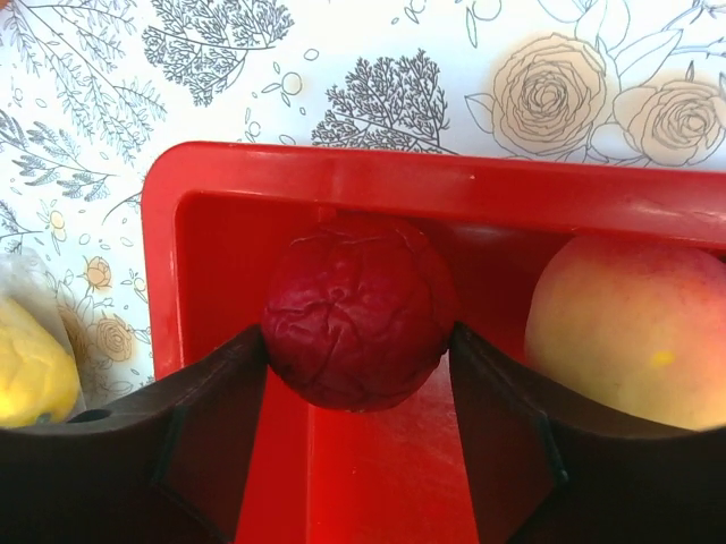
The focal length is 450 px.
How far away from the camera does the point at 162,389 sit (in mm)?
89

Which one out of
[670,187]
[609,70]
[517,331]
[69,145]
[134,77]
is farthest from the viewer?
[69,145]

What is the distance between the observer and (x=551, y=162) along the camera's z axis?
8.8cm

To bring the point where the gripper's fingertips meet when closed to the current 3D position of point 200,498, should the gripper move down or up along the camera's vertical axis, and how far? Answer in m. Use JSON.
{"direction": "down", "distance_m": 0.024}

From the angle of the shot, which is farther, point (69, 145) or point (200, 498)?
point (69, 145)

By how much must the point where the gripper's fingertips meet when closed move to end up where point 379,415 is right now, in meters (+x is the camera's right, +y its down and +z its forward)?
(0.009, 0.043, 0.052)

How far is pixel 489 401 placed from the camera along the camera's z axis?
10.2 centimetres

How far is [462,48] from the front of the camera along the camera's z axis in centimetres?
15.7

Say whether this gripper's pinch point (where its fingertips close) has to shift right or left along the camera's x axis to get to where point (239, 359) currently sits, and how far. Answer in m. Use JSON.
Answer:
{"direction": "left", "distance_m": 0.030}

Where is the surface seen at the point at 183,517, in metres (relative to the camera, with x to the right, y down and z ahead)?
(-0.032, 0.043, 0.079)

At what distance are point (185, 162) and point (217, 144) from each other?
11mm

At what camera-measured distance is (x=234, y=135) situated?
19.7 cm

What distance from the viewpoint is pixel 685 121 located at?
0.460 ft

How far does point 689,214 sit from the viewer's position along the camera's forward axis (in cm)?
8.1

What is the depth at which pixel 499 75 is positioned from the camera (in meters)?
0.155

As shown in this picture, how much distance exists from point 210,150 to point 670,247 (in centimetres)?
11.1

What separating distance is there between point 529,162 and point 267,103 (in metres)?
0.134

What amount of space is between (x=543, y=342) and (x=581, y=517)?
54 mm

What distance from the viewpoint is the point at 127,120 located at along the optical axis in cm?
21.4

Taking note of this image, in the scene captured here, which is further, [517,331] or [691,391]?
[517,331]

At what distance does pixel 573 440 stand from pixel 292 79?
16.9cm

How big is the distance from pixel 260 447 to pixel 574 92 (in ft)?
0.575

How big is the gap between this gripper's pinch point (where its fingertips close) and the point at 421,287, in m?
0.034

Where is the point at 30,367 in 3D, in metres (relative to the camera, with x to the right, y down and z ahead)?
(-0.172, 0.047, 0.228)

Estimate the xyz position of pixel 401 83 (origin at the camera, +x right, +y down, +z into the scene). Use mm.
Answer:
(14, -73, 167)

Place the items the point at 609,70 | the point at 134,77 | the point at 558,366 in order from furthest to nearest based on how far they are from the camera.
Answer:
1. the point at 134,77
2. the point at 609,70
3. the point at 558,366

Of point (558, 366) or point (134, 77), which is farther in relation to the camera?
point (134, 77)
